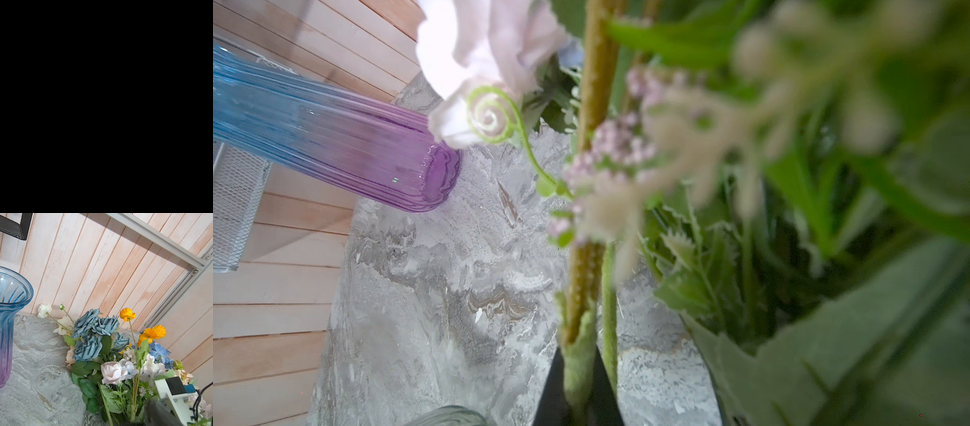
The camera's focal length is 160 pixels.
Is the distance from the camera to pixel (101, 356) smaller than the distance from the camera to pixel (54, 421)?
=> no
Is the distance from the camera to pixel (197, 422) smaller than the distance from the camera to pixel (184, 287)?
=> yes
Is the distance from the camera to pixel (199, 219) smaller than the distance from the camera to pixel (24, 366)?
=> no
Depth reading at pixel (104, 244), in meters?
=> 0.550 meters
